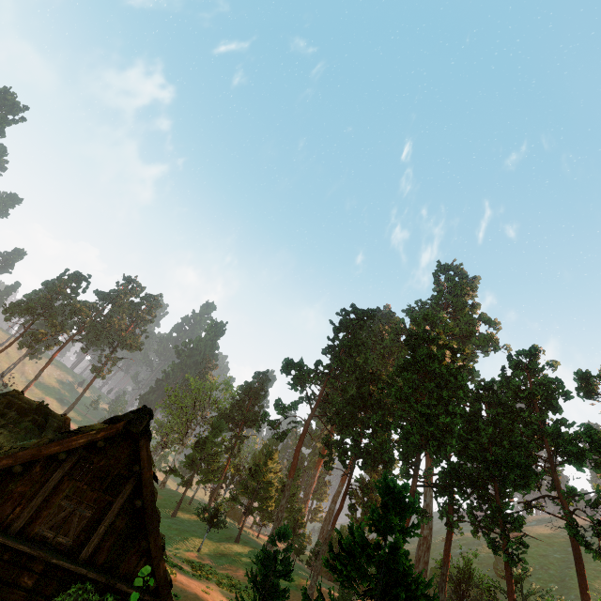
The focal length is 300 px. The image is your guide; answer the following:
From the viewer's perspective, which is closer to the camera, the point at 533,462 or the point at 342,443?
the point at 533,462

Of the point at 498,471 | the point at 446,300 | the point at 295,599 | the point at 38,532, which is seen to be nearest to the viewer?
the point at 38,532

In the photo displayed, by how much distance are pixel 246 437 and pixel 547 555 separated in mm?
56597

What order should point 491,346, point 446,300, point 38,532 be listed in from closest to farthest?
point 38,532 → point 491,346 → point 446,300

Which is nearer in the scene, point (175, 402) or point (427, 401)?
point (427, 401)

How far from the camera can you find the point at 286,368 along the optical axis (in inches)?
1704

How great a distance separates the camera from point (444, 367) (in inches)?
1286

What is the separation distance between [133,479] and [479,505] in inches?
1213

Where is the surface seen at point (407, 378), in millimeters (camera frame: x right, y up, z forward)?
(11538, -8489, 32531)

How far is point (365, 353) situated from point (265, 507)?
24.0 metres

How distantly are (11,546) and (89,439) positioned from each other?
2.85 metres

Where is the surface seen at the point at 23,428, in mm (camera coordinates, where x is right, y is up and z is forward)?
(-17357, -8045, 18859)

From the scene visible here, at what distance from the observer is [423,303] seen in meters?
63.0

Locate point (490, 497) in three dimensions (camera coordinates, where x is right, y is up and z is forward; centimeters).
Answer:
(1763, -1824, 2786)

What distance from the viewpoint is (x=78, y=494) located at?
9.55 m

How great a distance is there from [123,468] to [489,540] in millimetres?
26282

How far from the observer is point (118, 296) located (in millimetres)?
70188

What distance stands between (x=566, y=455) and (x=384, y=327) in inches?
1535

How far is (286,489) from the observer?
34781 mm

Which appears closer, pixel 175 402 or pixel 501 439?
pixel 501 439

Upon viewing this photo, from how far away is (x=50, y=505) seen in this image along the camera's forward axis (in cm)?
914

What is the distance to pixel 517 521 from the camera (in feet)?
72.9

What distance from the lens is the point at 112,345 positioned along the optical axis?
71688mm
